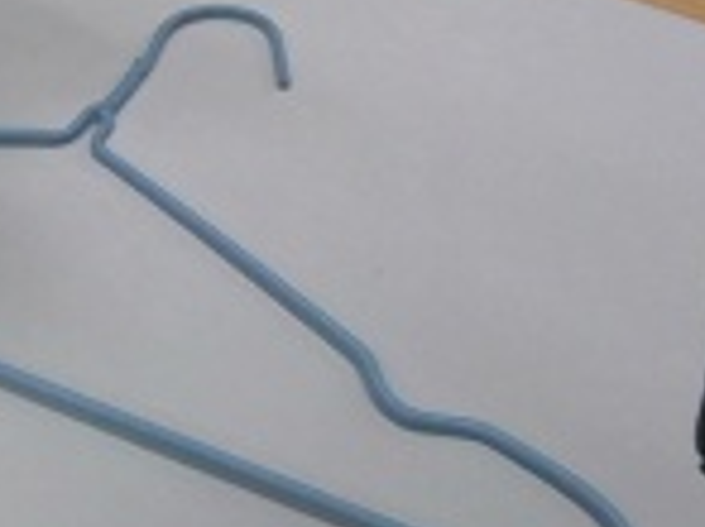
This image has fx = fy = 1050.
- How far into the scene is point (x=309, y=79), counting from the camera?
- around 0.390m
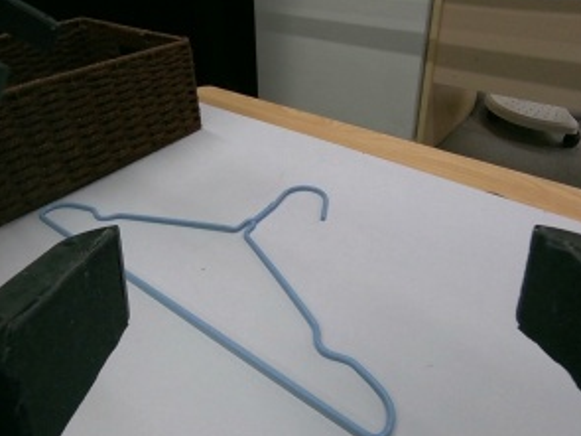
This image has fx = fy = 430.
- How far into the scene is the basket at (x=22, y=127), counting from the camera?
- around 0.410m
